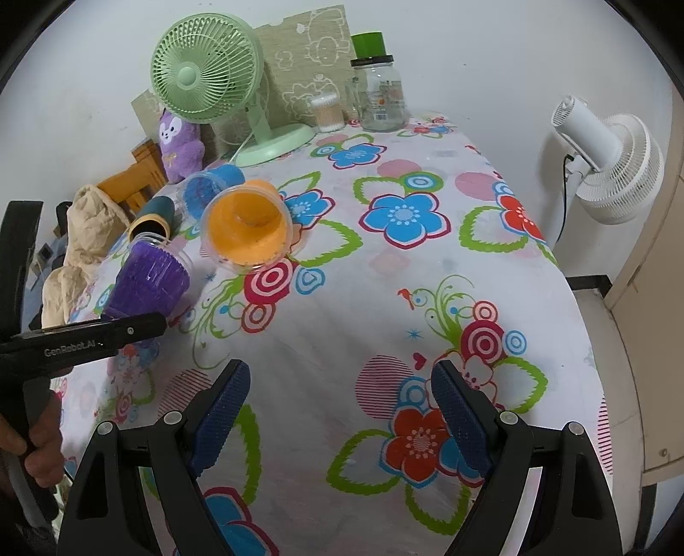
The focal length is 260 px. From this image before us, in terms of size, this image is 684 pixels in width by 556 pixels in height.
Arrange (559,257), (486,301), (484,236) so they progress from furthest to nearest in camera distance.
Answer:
1. (559,257)
2. (484,236)
3. (486,301)

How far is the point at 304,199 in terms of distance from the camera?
0.283m

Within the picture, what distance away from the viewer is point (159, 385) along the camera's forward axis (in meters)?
0.169

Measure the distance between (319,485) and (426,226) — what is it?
0.204m

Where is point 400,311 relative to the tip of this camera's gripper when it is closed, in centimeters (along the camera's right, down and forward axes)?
(3.8, -2.5, 3.6)

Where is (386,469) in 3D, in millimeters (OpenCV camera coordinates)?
(23, 88, 109)

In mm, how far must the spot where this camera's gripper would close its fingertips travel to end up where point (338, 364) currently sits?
24

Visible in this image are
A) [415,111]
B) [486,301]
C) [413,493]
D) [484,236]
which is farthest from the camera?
[415,111]

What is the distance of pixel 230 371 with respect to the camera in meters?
0.099

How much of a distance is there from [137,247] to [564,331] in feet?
1.046

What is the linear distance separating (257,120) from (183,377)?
463mm

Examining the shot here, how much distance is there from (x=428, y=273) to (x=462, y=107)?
20.15 inches

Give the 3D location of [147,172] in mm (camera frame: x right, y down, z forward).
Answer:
(-547, -342, 543)

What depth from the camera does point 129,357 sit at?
0.197m

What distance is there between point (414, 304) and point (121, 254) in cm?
51.0

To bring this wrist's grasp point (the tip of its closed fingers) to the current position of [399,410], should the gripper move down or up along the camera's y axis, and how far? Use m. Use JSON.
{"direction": "down", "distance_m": 0.026}

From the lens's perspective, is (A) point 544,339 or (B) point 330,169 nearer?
(A) point 544,339

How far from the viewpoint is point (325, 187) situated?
0.953 ft

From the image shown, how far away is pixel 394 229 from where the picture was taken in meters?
0.217

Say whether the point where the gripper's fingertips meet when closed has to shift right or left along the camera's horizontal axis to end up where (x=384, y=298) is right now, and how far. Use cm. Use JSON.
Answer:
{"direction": "right", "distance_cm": 2.9}

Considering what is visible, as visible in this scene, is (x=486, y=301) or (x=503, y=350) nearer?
(x=503, y=350)

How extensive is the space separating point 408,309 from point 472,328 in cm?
4.3

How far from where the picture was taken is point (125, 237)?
16.58 inches

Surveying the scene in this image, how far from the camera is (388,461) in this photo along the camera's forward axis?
0.111 meters

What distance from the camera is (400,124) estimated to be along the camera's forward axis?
0.380m

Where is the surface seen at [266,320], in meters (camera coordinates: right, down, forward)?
(-0.053, 0.020, 0.186)

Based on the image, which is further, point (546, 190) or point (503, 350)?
point (546, 190)
